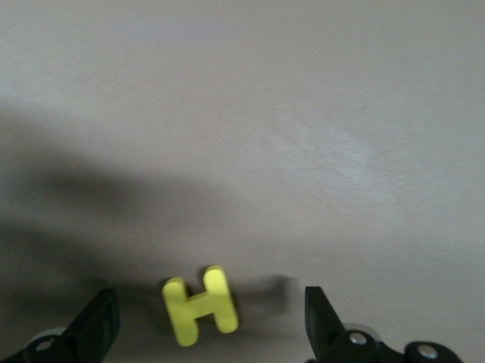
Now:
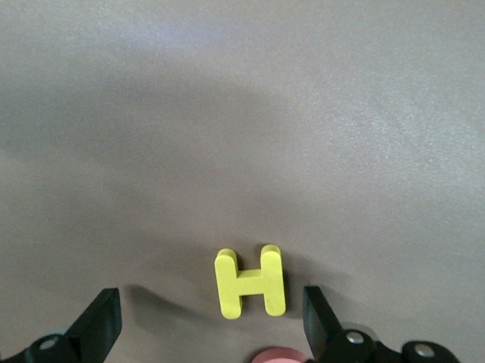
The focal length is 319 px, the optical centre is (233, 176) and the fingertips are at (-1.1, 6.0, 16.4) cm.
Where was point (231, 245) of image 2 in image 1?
[175, 273]
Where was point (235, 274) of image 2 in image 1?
[185, 297]
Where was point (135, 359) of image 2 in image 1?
out of view
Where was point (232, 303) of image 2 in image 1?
[186, 328]
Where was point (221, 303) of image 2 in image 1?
[176, 330]
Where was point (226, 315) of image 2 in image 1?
[182, 342]
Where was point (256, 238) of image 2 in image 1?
[198, 262]
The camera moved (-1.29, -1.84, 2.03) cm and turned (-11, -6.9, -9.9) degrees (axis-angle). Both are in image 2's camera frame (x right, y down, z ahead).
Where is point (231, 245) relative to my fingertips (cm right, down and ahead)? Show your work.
Same point in image 1: (175, 273)
Lens distortion: small
Without the rotation = (175, 273) rotated by (11, 6.9, 9.9) degrees = (205, 201)
Parallax in y = 201 − 245 = -44 px
Pixels from centre = 201 − 176 = 25 px
Depth = (focal length × move down − pixels from centre × move ahead) / parallax = (319 × (-1.84) − 25 × 2.03) / (-44) = (-586.96 − 50.75) / (-44) = -637.71 / (-44) = 14.5 cm
Right of the camera = (x − centre x) × depth / focal length = (231 − 233) × 14.5 / 319 = -0.1 cm
Down from the camera = (y − centre y) × depth / focal length = (245 − 176) × 14.5 / 319 = 3.1 cm
Offset = (right, down, depth) − fingertips = (-0.1, 3.1, 14.5) − (-1.1, 6.0, 16.4) = (1.0, -2.9, -1.9) cm
Is that point where the fingertips would close? no
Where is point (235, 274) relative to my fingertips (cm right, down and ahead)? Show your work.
Same point in image 1: (185, 297)
Lens distortion: small
Without the rotation = (185, 297) rotated by (11, 6.9, 9.9) degrees = (211, 224)
Parallax in y = 224 − 274 = -50 px
Pixels from centre = 224 − 176 = 48 px
Depth = (focal length × move down − pixels from centre × move ahead) / parallax = (319 × (-1.84) − 48 × 2.03) / (-50) = (-586.96 − 97.44) / (-50) = -684.4 / (-50) = 13.7 cm
Right of the camera = (x − centre x) × depth / focal length = (235 − 233) × 13.7 / 319 = 0.1 cm
Down from the camera = (y − centre y) × depth / focal length = (274 − 176) × 13.7 / 319 = 4.2 cm
Offset = (right, down, depth) − fingertips = (0.1, 4.2, 13.7) − (-1.1, 6.0, 16.4) = (1.2, -1.8, -2.7) cm
Is that point where the fingertips would close? no
